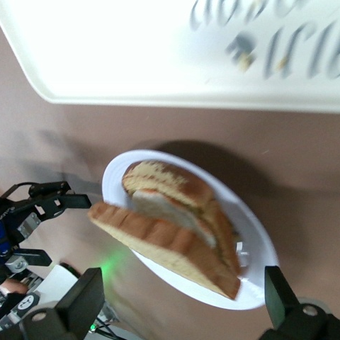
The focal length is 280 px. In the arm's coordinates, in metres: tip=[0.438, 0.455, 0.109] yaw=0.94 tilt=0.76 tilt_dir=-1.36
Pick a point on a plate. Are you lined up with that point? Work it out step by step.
Plate: at (259, 244)
Where the gripper would land if lowered straight down: (257, 173)
Error right in the image: about 0.020 m
Error up in the image: about -0.052 m
Image right, in the arm's axes = (cos(yaw), sin(yaw)) = (cos(0.94), sin(0.94)) = (0.590, 0.808)
Image up, in the arm's axes = (-sin(yaw), cos(yaw)) = (-0.808, 0.590)
Move = error right * image right + error up * image up = 0.020 * (0.590, 0.808) + (-0.052) * (-0.808, 0.590) = (0.054, -0.015) m
Goal = tip + move = (0.438, 0.455) + (0.054, -0.015) = (0.492, 0.440) m
Length of the move = sqrt(0.054^2 + (-0.015)^2) = 0.056 m
Lined up (within 0.02 m)? 0.056 >= 0.02, so no
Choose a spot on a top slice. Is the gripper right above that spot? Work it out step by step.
Top slice: at (160, 244)
Where the gripper would land if lowered straight down: (257, 173)
Error right in the image: about -0.051 m
Error up in the image: about -0.046 m
Image right, in the arm's axes = (cos(yaw), sin(yaw)) = (cos(0.94), sin(0.94)) = (0.590, 0.808)
Image up, in the arm's axes = (-sin(yaw), cos(yaw)) = (-0.808, 0.590)
Move = error right * image right + error up * image up = -0.051 * (0.590, 0.808) + (-0.046) * (-0.808, 0.590) = (0.007, -0.068) m
Goal = tip + move = (0.438, 0.455) + (0.007, -0.068) = (0.445, 0.387) m
Length of the move = sqrt(0.007^2 + (-0.068)^2) = 0.068 m
Lined up (within 0.02 m)? 0.068 >= 0.02, so no
